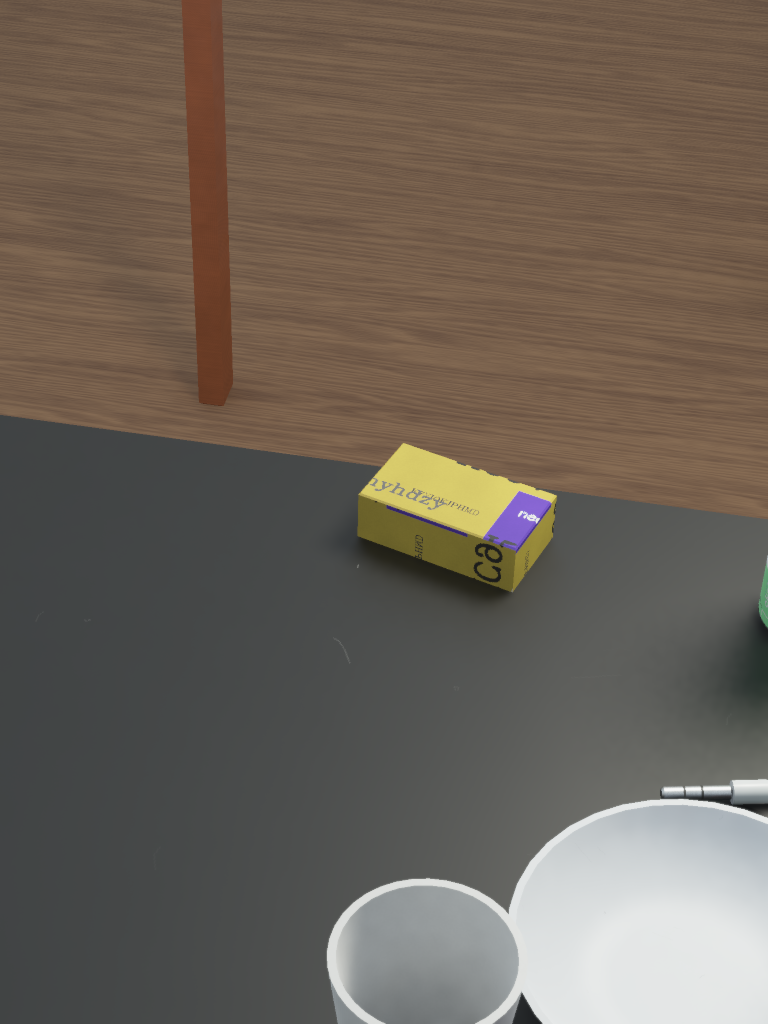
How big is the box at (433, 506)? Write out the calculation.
Actual size ≈ 9.0 cm
Opposite edges: (368, 483), (544, 547)
Size in the image = √((544 − 368)² + (547 − 483)²) = 187 px
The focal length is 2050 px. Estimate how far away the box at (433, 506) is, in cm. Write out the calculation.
Distance from the camera = focal length × actual size / size in the image = 2050 × 9.0 / 187 = 98.7 cm
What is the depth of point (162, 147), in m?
3.108
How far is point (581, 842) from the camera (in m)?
0.814
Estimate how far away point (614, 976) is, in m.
0.789
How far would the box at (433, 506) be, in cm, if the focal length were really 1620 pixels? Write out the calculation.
Distance from the camera = focal length × actual size / size in the image = 1620 × 9.0 / 187 = 78.0 cm
